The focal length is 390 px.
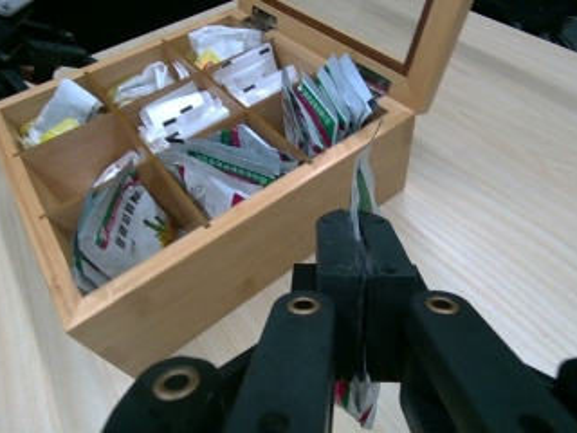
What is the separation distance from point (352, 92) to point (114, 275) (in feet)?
0.574

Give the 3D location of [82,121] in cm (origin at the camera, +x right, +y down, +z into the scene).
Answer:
(-15.7, -7.2, 30.9)

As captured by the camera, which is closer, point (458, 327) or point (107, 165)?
point (458, 327)

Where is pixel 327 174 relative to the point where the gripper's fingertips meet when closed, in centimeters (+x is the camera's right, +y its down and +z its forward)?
(0.7, -3.2, 12.1)

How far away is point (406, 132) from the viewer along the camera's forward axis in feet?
0.849

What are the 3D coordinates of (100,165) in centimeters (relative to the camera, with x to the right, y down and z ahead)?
(-14.3, -3.9, 30.9)

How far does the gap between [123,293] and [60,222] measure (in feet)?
0.259

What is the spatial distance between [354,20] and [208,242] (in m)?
0.409

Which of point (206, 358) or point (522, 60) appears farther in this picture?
point (522, 60)

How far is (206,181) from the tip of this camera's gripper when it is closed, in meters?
0.154

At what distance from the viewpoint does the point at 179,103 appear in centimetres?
30.8

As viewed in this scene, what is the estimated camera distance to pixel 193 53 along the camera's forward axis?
35.8 cm

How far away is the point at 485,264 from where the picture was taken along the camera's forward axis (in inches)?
10.16

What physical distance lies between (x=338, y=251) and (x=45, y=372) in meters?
0.246

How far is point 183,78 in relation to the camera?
1.009 ft

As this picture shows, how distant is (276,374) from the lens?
0.056 meters

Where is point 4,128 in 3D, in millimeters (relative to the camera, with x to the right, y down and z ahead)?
(-203, -63, 294)

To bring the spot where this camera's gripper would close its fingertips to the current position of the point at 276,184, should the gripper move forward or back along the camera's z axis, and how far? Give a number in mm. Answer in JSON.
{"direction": "forward", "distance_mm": 113}

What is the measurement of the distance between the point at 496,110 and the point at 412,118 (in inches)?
6.26

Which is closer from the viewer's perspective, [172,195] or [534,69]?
[172,195]

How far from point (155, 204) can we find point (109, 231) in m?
0.048

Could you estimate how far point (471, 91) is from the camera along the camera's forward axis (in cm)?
37.9

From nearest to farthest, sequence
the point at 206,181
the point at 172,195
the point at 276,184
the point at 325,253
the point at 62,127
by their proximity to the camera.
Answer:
the point at 325,253 < the point at 276,184 < the point at 206,181 < the point at 172,195 < the point at 62,127

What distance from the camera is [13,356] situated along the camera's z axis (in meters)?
0.262

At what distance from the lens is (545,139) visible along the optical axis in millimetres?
324

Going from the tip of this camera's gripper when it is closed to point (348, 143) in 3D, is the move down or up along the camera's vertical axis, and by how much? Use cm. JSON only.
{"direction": "up", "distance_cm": 5.1}

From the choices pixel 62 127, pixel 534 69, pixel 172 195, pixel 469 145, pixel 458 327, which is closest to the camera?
pixel 458 327
